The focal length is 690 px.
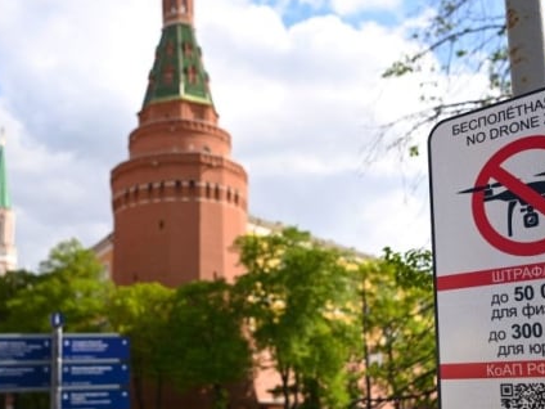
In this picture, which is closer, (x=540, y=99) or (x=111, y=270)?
(x=540, y=99)

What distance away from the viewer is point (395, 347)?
7.76 m

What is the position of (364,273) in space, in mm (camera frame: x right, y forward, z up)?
(2899, 22176, -2204)

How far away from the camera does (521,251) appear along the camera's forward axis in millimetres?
2225

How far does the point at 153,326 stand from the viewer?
1558 inches

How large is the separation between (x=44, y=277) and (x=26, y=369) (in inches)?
1569

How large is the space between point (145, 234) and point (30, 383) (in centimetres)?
4196

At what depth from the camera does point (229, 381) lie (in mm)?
40385

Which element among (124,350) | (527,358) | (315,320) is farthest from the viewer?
(315,320)

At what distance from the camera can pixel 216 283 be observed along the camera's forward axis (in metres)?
40.3

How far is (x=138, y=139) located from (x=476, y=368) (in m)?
52.9

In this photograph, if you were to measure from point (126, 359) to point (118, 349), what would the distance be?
0.58 ft

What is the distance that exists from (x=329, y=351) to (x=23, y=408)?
2725 centimetres

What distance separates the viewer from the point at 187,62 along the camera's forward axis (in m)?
55.6

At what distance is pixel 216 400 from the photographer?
40.1m

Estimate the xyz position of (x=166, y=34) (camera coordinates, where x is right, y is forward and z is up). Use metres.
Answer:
(-8.62, 56.30, 13.71)

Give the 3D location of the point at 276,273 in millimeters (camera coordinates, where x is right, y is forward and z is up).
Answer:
(223, 38712, -3872)

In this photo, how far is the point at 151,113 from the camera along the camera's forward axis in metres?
54.1

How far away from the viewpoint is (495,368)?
7.18 feet

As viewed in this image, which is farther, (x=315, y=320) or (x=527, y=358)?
(x=315, y=320)

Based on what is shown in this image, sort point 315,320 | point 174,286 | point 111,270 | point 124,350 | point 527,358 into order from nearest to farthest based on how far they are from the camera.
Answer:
point 527,358 → point 124,350 → point 315,320 → point 174,286 → point 111,270

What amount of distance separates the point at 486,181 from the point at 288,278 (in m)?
36.1
